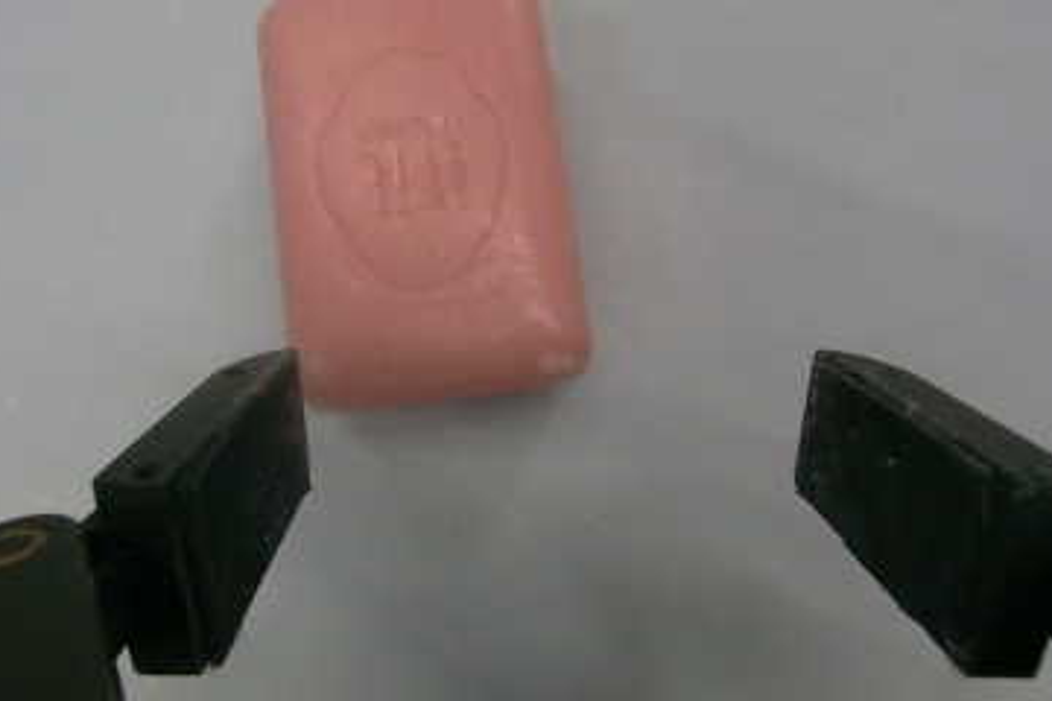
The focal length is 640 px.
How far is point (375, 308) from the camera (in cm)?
10.8
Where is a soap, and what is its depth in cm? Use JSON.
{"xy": [422, 205], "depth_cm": 10.8}
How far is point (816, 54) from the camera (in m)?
0.133
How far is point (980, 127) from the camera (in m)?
0.129
